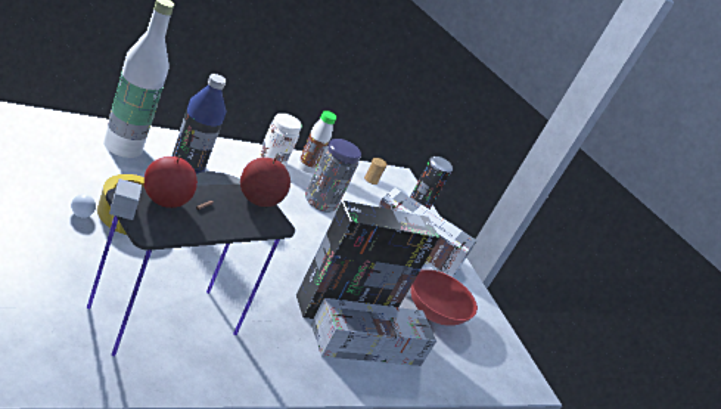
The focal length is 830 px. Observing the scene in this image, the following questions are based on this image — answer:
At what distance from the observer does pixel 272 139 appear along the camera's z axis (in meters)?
1.70

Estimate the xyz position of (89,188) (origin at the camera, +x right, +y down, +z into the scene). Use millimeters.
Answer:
(-471, -28, 1437)

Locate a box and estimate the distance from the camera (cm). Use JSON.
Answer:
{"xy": [367, 257], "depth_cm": 134.3}

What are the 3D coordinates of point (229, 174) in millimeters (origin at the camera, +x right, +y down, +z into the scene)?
(-257, -57, 1623)

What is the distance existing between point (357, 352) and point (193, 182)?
424 mm

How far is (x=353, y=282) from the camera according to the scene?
1370 mm

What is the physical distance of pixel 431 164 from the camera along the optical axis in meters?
1.77

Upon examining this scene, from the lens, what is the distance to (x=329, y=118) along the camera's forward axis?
1.73m

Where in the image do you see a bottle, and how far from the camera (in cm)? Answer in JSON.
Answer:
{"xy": [201, 124], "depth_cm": 153.3}

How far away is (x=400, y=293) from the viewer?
141.5 cm

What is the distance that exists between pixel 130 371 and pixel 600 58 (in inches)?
75.17

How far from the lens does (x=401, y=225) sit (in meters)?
1.34

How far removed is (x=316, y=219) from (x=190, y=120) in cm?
31.4

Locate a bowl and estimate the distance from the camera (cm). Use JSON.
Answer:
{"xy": [443, 298], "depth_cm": 159.4}

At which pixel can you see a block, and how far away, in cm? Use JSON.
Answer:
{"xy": [126, 200], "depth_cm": 104.5}

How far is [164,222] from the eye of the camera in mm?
1088

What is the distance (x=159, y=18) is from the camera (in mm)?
1438

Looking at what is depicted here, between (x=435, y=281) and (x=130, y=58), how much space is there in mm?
694
